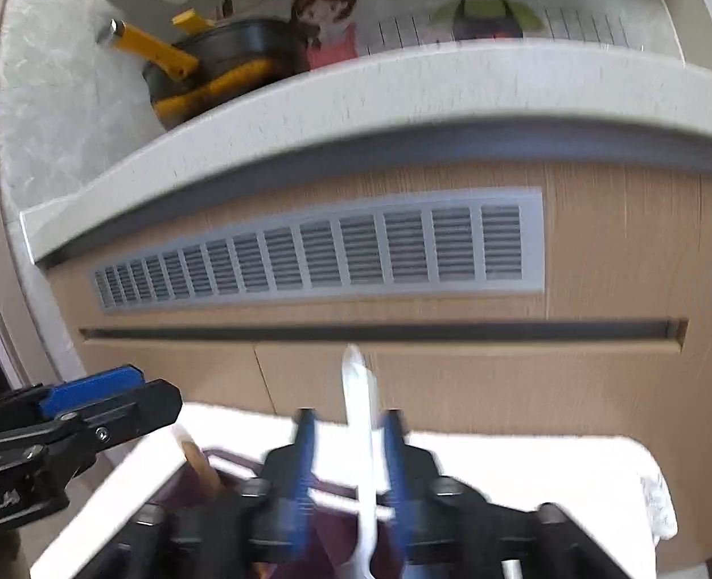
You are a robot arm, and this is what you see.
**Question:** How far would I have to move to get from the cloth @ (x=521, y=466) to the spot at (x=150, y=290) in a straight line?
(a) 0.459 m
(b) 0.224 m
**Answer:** a

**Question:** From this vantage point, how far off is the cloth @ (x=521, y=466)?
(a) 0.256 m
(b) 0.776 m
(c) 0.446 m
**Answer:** a

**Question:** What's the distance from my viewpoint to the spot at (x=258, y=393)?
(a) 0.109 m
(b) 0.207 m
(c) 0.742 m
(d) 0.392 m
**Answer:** d

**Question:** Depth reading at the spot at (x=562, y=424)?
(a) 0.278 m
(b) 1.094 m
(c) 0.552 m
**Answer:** a

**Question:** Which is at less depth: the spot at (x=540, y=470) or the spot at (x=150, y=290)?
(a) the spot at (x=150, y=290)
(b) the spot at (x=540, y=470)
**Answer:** b

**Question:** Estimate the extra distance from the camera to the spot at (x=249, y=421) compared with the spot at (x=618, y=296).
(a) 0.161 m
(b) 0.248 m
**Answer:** a

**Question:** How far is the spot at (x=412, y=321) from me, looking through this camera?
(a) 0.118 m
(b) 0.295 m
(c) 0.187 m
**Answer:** b

